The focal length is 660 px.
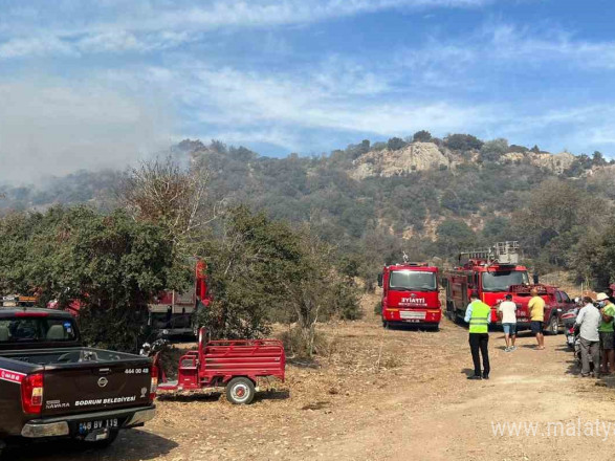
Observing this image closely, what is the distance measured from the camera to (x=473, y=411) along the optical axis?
33.6 ft

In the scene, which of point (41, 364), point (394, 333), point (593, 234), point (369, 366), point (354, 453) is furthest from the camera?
point (593, 234)

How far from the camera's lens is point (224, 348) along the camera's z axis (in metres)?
11.6

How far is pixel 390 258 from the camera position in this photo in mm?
66843

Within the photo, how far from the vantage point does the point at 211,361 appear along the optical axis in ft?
37.0

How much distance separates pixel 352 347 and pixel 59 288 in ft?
33.7

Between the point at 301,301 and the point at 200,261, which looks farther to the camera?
the point at 301,301

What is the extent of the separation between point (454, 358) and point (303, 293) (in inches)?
177

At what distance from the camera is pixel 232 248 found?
15.5m

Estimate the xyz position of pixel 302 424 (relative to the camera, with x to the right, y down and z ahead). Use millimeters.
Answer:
(-79, 2914, 9938)

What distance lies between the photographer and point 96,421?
7.08 metres

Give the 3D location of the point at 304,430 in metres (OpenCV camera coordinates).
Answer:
(-0.05, 2.88, 9.55)

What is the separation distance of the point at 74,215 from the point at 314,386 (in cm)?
593

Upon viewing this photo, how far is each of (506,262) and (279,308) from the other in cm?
1225

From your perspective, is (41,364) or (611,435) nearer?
(41,364)

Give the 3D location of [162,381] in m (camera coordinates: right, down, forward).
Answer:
(-2.53, 2.65, 11.61)

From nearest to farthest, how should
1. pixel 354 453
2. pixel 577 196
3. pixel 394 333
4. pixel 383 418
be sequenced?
pixel 354 453 < pixel 383 418 < pixel 394 333 < pixel 577 196

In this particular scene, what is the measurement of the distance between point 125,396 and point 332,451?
2.63 m

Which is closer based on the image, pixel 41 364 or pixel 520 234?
pixel 41 364

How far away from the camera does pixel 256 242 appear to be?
51.6ft

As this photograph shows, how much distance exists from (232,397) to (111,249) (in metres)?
3.37

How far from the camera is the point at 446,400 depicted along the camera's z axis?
11.5 meters

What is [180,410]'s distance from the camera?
10.7 m
